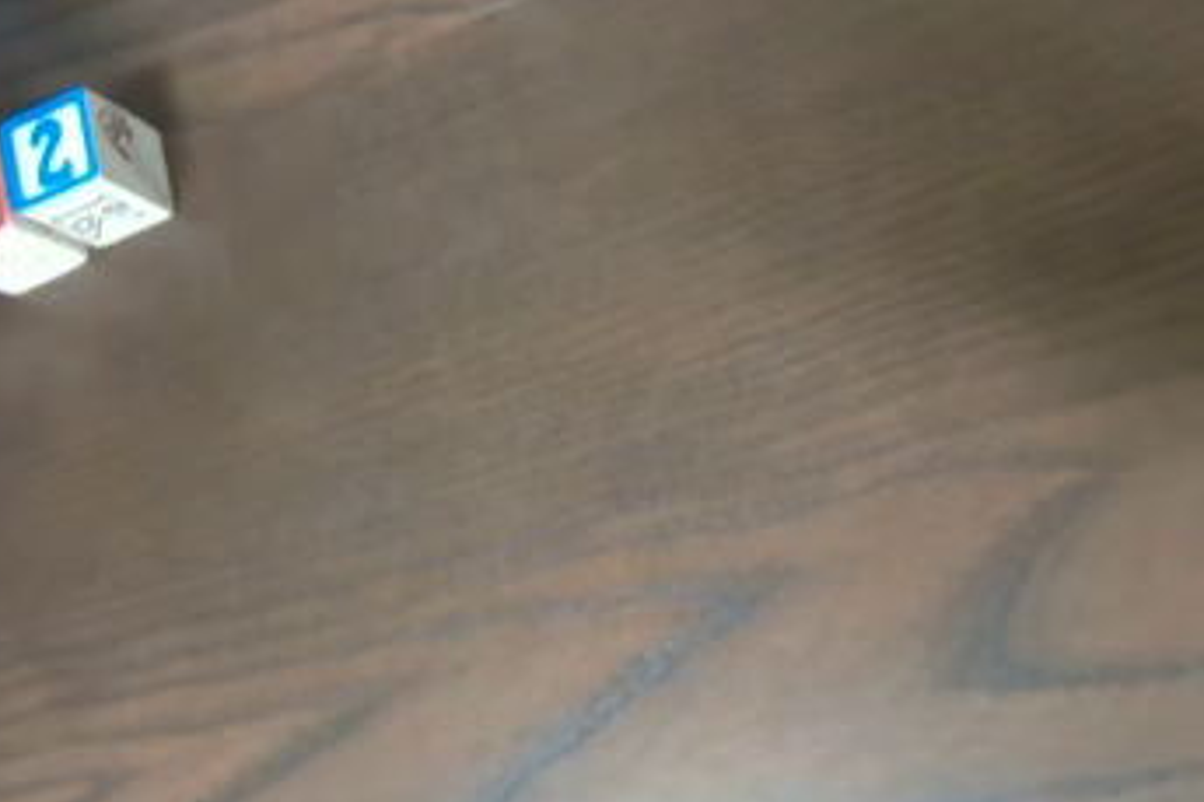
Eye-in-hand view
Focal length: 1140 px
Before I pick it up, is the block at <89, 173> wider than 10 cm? No
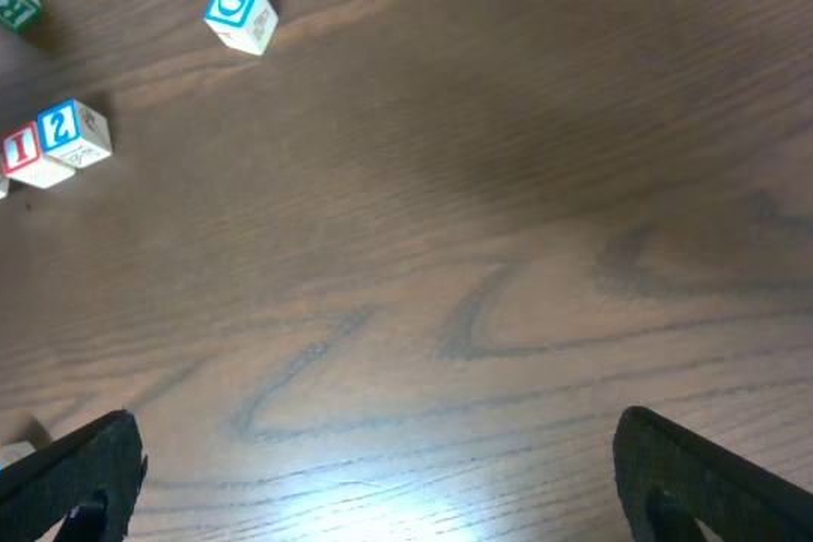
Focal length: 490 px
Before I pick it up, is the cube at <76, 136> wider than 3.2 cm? Yes
